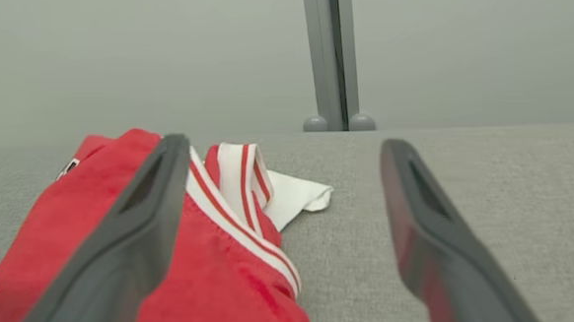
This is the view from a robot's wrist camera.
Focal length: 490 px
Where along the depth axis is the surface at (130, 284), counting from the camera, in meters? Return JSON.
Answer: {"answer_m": 0.077}
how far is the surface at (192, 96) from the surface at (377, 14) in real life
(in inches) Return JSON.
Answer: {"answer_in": 12.1}
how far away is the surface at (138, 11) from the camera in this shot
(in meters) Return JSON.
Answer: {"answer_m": 0.690}
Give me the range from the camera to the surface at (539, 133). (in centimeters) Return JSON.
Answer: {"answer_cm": 38.2}
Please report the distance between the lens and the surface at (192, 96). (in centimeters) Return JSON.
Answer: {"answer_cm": 74.6}
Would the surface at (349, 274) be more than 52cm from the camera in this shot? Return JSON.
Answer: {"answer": false}
